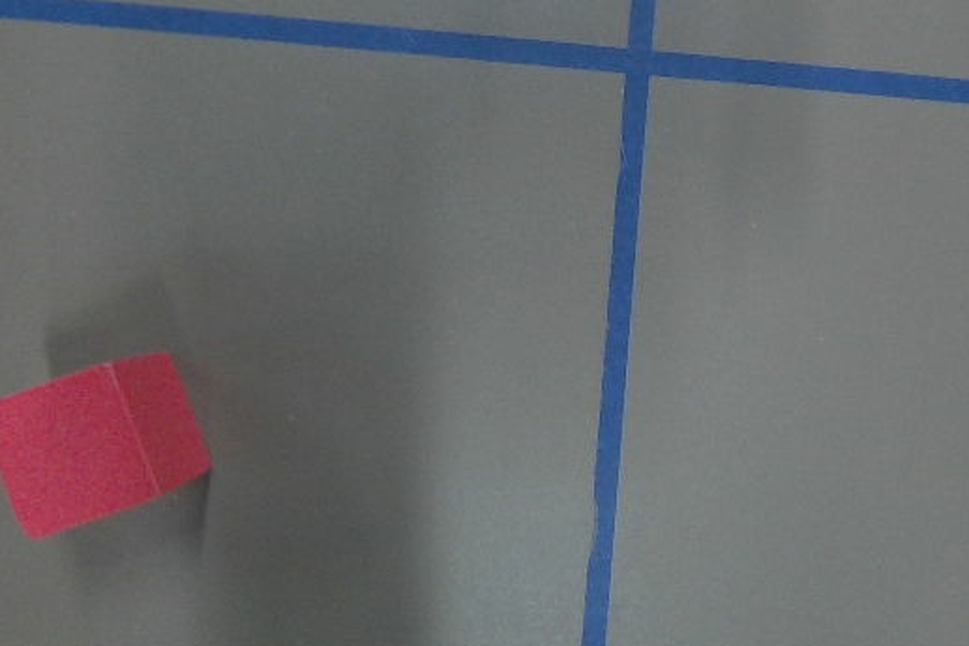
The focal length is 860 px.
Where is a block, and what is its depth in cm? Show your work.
Position in the image: (100, 440)
Edge pixels: (71, 376), (119, 509)
Size in pixels = √((119 − 71)² + (509 − 376)²) = 141 px
True size ≈ 4.9 cm
Distance = focal length × true size / size in pixels = 860 × 4.9 / 141 = 29.9 cm
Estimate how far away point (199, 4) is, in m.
0.344
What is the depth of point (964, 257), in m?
0.372
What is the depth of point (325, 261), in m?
0.354
